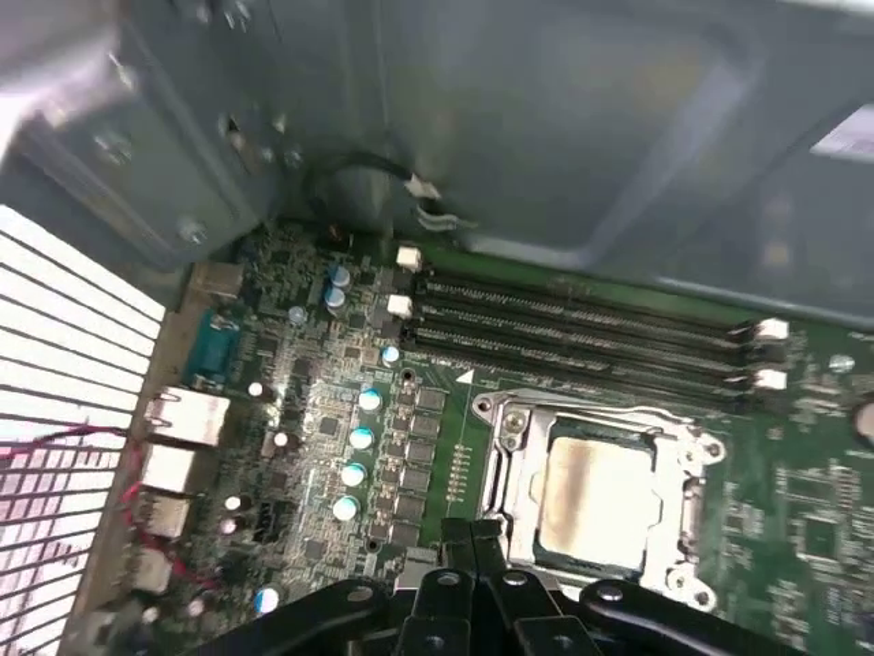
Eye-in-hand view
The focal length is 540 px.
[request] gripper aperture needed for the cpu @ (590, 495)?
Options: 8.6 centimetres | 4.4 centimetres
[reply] 4.4 centimetres
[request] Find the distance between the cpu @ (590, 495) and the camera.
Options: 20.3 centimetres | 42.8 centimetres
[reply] 20.3 centimetres
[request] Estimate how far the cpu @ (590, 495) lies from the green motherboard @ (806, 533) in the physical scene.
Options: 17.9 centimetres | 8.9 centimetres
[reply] 8.9 centimetres
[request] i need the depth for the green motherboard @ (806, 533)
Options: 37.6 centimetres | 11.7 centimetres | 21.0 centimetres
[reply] 21.0 centimetres
